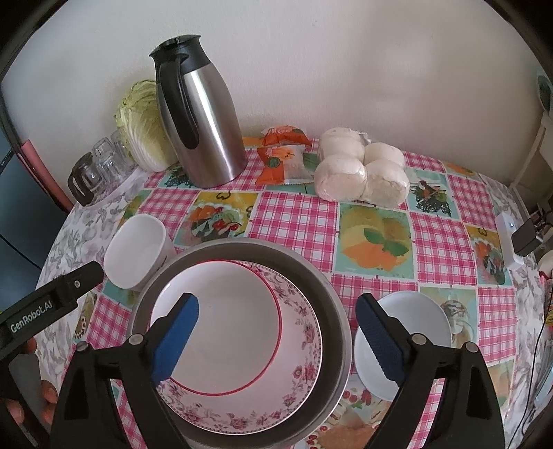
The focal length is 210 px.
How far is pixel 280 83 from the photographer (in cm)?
35.2

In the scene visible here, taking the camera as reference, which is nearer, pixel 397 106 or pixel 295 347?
pixel 295 347

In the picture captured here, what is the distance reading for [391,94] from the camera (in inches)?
12.16

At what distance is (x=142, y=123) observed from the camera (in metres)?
0.290

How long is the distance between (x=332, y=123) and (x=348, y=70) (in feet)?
0.433

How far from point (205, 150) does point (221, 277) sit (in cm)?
22.4

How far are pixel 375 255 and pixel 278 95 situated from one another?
0.368m

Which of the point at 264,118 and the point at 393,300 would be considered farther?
the point at 264,118

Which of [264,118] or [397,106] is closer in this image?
[397,106]

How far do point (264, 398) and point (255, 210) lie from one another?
10.10 inches

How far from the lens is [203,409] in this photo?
145 mm

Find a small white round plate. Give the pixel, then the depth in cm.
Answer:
(422, 321), 17.4 cm

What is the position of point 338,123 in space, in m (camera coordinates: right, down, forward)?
(0.137, -0.249, 0.404)

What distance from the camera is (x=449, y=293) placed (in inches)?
8.42

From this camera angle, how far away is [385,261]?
0.256 meters

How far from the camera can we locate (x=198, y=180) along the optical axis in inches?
14.21

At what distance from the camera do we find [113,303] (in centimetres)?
26.1

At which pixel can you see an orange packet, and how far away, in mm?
(283, 155), 326 mm

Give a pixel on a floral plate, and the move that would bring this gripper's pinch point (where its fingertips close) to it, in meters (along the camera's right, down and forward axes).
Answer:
[300,345], offset (0.023, 0.068, 0.056)

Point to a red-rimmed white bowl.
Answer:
[228, 317]

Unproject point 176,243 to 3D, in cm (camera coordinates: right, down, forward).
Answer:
(-15.7, 1.0, 30.8)

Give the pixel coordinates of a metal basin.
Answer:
[335, 321]
